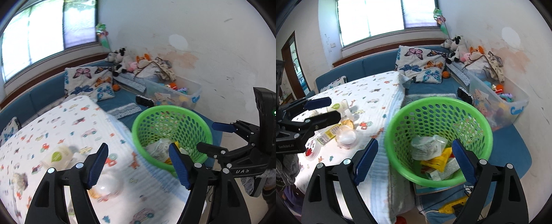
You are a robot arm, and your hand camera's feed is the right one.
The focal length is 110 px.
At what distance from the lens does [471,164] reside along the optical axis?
0.068 m

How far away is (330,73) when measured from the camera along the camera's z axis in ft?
3.893

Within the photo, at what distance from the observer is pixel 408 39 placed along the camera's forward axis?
162.8 cm

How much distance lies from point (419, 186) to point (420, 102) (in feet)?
1.048

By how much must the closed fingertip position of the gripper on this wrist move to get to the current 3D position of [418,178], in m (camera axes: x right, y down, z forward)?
(0.005, 0.085, 0.034)

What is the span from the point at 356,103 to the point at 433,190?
0.454 meters

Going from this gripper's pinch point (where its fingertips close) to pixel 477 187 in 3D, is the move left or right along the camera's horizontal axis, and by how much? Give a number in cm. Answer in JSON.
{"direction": "right", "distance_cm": 3.8}

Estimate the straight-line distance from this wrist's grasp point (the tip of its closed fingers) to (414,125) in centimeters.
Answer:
23.5

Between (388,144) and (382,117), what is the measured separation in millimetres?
103

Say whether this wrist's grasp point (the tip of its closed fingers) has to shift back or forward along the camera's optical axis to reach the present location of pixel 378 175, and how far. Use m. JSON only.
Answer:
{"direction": "forward", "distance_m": 0.048}

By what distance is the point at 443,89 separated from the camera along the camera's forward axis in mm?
966

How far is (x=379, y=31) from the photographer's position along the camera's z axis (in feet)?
5.016

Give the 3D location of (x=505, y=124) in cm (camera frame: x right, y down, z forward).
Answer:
(57.8, 8.5, 49.5)

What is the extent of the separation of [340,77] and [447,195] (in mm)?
1737

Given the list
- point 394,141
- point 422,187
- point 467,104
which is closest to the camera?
point 394,141

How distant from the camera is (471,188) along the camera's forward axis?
0.324m

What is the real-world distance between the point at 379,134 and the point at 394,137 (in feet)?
0.143

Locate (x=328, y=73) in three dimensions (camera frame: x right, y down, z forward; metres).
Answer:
(-1.382, -0.594, 1.182)

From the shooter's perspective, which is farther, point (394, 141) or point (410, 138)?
point (410, 138)

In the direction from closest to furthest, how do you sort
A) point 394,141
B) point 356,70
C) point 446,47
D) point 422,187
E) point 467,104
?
point 394,141 < point 467,104 < point 422,187 < point 446,47 < point 356,70

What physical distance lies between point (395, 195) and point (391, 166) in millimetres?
65

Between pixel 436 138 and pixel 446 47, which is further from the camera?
pixel 446 47

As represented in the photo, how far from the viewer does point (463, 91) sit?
762mm

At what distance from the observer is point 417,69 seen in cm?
112.0

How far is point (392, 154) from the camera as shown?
8.26 inches

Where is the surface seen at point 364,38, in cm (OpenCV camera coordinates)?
(-100.8, -145.2, 156.1)

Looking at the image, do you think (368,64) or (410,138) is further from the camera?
(368,64)
